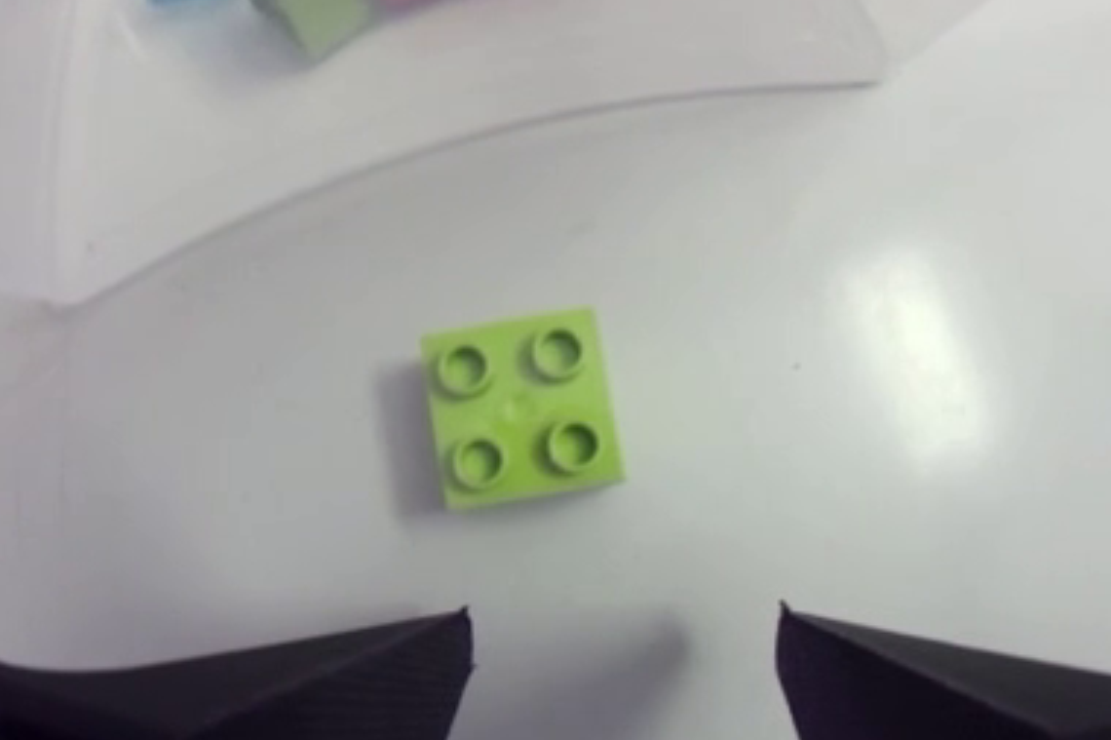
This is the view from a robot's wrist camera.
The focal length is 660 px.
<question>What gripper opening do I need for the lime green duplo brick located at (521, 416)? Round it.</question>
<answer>0.03 m</answer>
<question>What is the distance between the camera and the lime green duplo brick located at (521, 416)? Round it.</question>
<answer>0.11 m</answer>
